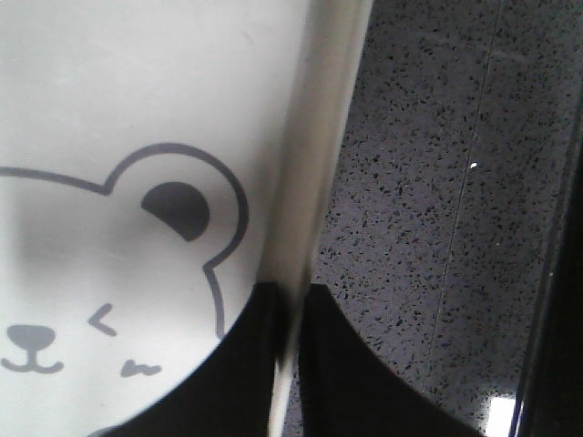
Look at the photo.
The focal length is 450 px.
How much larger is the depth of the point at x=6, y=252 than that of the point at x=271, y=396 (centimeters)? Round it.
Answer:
Along the depth axis, the point at x=6, y=252 lies beyond the point at x=271, y=396 by 5 cm.
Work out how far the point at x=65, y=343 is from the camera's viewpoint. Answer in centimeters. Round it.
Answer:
The range from the camera to the point at x=65, y=343 is 13 cm.
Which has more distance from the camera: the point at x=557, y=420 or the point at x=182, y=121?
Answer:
Looking at the point at x=182, y=121 and the point at x=557, y=420, the one further back is the point at x=557, y=420.
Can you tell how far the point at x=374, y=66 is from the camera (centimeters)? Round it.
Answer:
By my estimate, the point at x=374, y=66 is 23 cm from the camera.
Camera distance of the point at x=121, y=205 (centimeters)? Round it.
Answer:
Seen from the camera, the point at x=121, y=205 lies at a depth of 12 cm.
